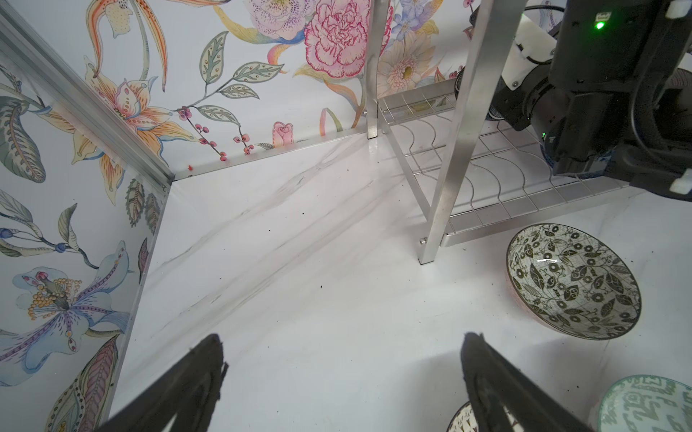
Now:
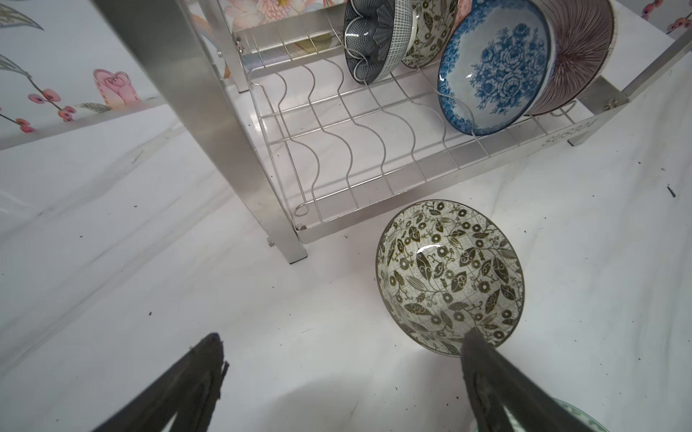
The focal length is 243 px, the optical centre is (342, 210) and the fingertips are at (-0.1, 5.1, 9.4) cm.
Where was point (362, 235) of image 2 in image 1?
[476, 250]
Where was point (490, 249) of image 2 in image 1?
[602, 266]
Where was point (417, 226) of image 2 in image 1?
[532, 244]
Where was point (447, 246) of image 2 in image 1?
[558, 263]
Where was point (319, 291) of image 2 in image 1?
[446, 287]
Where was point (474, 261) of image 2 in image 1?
[586, 276]
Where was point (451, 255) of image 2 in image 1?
[562, 271]
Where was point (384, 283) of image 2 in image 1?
[512, 283]
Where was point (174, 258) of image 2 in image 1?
[333, 252]
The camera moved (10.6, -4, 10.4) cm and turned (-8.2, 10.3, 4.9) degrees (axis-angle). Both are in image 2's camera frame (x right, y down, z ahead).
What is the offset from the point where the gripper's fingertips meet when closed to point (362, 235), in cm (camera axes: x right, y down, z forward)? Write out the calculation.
In image 1: (476, 250)
Lens distortion: small
With the camera's turn undone = (476, 250) rotated by (8.2, -10.3, -4.9) degrees = (424, 204)
Shift in x = 424 − 362 = 62 px
Pixels from centre = 424 − 342 = 82 px
Depth = (focal length × move right − pixels from centre × move ahead) ÷ shift = (243 × 10.6 − 82 × 10.4) ÷ 62 = (2575.8 − 852.8) ÷ 62 = 1723 ÷ 62 = 27.8 cm
Right of the camera = (x − centre x) × depth ÷ focal length = (362 − 342) × 27.8 ÷ 243 = 2.3 cm
Down from the camera = (y − centre y) × depth ÷ focal length = (235 − 210) × 27.8 ÷ 243 = 2.9 cm
From the fingertips = (right, down, depth) − fingertips = (2.3, 2.9, 27.8) − (-0.1, 5.1, 9.4) = (2.4, -2.2, 18.4) cm
Would closing now pinch that exact spot? no
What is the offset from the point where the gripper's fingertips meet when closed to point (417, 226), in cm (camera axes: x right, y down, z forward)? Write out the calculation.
In image 1: (532, 244)
Lens distortion: small
With the camera's turn undone = (532, 244) rotated by (8.2, -10.3, -4.9) degrees = (470, 194)
Shift in x = 470 − 417 = 53 px
Pixels from centre = 470 − 342 = 128 px
Depth = (focal length × move right − pixels from centre × move ahead) ÷ shift = (243 × 10.6 − 128 × 10.4) ÷ 53 = (2575.8 − 1331.2) ÷ 53 = 1244.6 ÷ 53 = 23.5 cm
Right of the camera = (x − centre x) × depth ÷ focal length = (417 − 342) × 23.5 ÷ 243 = 7.3 cm
Down from the camera = (y − centre y) × depth ÷ focal length = (226 − 210) × 23.5 ÷ 243 = 1.5 cm
From the fingertips = (right, down, depth) − fingertips = (7.3, 1.5, 23.5) − (-0.1, 5.1, 9.4) = (7.4, -3.6, 14.1) cm
Would closing now pinch that exact spot? no
